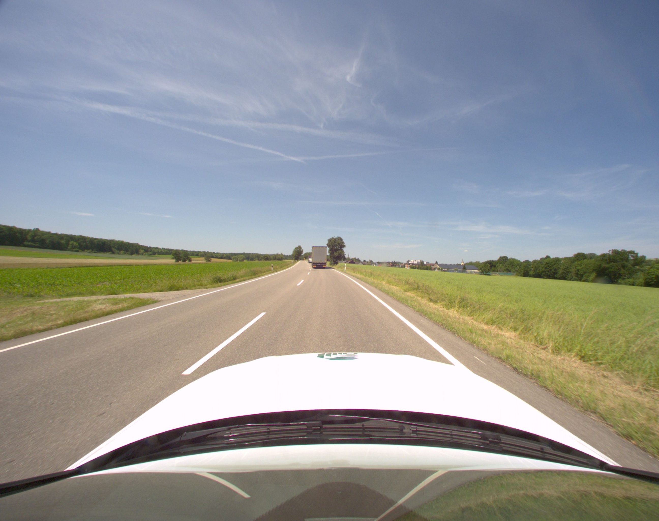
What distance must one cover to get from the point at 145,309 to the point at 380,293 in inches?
347

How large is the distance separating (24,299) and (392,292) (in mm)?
18236

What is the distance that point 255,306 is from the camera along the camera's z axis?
8.35 m

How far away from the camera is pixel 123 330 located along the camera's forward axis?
5671 mm

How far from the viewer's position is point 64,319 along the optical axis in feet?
25.0

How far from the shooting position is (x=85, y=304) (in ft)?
31.8

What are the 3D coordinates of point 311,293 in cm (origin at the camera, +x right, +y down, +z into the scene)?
(-106, 159, 1150)

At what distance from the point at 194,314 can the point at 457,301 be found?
8.84 m

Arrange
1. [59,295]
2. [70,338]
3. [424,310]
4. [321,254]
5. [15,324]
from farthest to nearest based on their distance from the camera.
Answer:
[321,254]
[59,295]
[15,324]
[424,310]
[70,338]

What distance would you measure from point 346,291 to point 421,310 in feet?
17.2

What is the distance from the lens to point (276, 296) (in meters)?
10.8

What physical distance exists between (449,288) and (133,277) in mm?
33141

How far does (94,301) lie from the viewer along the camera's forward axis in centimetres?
1007

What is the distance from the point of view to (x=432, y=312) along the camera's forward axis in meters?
7.11

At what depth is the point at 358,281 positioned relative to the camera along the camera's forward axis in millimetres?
17252

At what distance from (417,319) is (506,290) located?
621 inches

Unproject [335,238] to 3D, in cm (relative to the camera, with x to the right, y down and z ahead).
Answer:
(64, -649, 7951)

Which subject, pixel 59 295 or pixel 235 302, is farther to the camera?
pixel 59 295

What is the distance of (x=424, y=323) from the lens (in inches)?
231

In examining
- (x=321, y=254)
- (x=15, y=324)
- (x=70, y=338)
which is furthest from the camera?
(x=321, y=254)

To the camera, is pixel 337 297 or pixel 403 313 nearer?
pixel 403 313

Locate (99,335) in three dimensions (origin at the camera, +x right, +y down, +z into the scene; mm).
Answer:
(-4980, 1613, 5242)

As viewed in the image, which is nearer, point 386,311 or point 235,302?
point 386,311
